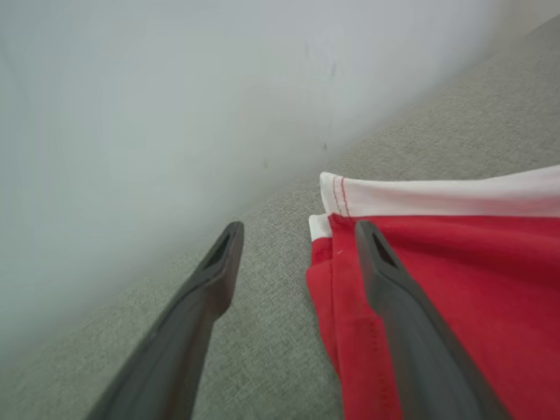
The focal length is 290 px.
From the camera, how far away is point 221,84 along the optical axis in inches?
10.10

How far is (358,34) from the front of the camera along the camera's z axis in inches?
12.38

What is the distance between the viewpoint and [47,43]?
7.10 inches

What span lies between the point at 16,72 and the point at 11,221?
0.357 feet

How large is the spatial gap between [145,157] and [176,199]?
52 mm

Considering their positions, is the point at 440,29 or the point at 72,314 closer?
the point at 72,314

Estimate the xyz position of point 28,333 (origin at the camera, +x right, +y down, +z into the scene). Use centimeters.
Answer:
(-23.0, 11.3, 26.1)

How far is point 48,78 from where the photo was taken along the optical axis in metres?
0.189

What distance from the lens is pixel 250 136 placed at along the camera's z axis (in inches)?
11.77

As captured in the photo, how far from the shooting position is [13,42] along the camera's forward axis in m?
0.171

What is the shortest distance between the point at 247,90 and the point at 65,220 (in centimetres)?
19.4

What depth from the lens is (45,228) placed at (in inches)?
9.09

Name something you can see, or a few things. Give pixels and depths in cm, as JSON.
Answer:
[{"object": "pale wall", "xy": [98, 117], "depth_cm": 21.7}]

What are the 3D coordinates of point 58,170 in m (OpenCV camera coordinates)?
(-0.169, -0.030, 0.218)

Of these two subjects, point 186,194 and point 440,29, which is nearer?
point 186,194

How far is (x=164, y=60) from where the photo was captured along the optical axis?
0.223 m

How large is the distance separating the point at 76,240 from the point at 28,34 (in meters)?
0.157

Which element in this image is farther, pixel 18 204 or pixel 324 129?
pixel 324 129
